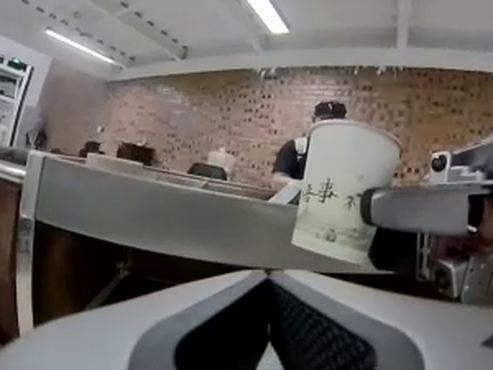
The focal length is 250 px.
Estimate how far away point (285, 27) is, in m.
2.017
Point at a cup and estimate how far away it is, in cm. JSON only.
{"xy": [352, 158], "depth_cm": 15.2}
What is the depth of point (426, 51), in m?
2.007
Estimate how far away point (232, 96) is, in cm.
288.2
